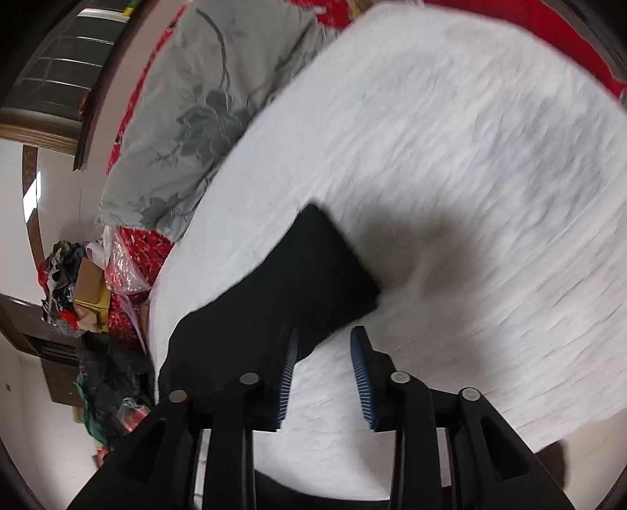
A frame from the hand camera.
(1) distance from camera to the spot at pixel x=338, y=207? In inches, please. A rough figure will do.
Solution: Roughly 7 in
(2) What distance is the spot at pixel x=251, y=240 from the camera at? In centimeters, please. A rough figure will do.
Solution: Roughly 27 cm
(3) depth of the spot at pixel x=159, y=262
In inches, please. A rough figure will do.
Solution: Roughly 28 in
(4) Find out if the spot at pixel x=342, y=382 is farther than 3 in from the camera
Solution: Yep
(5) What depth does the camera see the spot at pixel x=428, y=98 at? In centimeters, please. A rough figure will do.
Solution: Roughly 14 cm
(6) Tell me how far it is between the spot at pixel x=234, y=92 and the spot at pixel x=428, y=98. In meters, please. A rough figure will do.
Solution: Roughly 0.33 m
